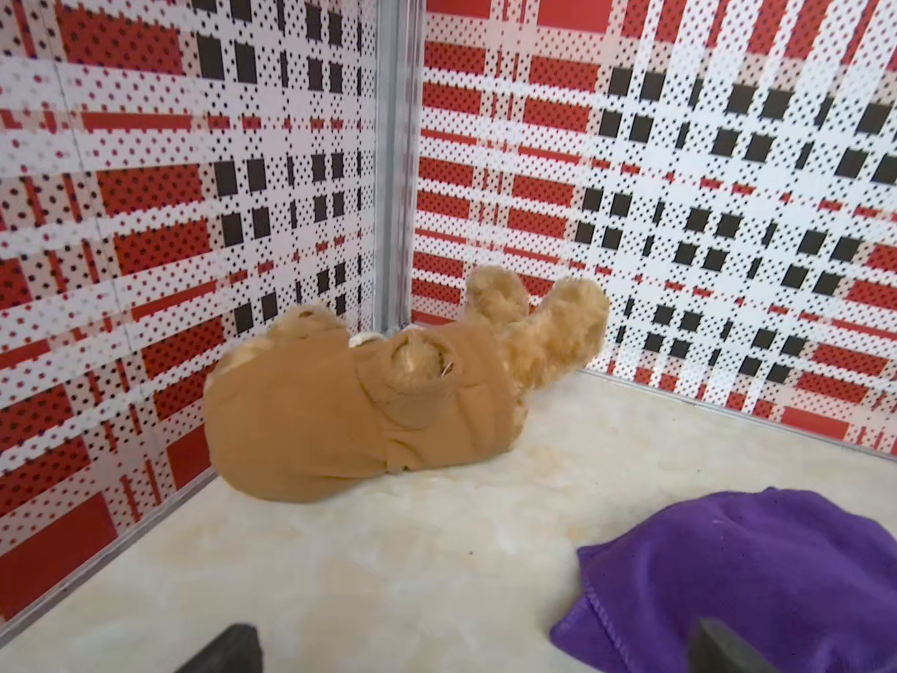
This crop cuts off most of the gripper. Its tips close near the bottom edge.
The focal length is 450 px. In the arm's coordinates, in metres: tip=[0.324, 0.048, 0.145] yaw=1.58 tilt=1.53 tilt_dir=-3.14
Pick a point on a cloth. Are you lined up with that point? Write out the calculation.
Cloth: at (781, 585)
Going straight down, the gripper lands: below the image
Offset right in the image ≈ 0.161 m
Offset up in the image ≈ 0.085 m
Image right, in the arm's axes = (cos(yaw), sin(yaw)) = (cos(1.58), sin(1.58)) = (-0.009, 1.000)
Image up, in the arm's axes = (-sin(yaw), cos(yaw)) = (-1.000, -0.009)
Move = offset right × image right + offset up × image up = 0.161 × (-0.009, 1.000) + 0.085 × (-1.000, -0.009) = (-0.086, 0.160) m
New position = tip + move = (0.324, 0.048) + (-0.086, 0.160) = (0.238, 0.208) m
Length of the move = √((-0.086)² + 0.160²) = 0.182 m
Lined up (within 0.02 m)? 0.182 ≥ 0.02, so no
